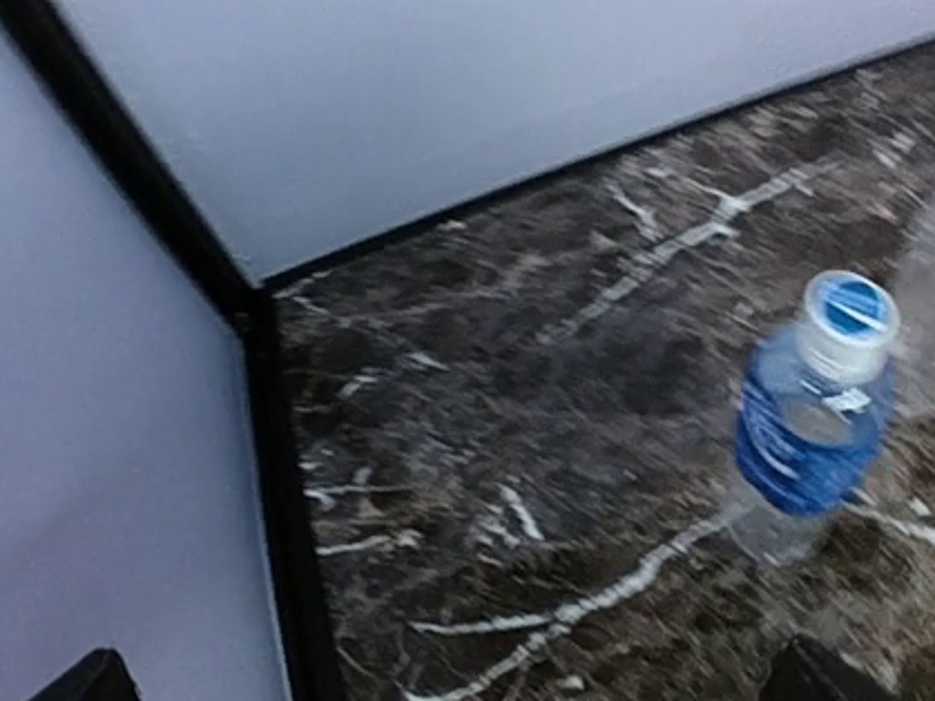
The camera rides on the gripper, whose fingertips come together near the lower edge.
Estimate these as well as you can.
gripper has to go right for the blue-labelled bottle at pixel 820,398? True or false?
true

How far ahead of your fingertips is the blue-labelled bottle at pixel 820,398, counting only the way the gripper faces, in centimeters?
15.2

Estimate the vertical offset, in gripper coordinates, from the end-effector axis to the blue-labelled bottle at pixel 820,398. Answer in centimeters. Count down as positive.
5.0

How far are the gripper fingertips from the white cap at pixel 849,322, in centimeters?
19.7

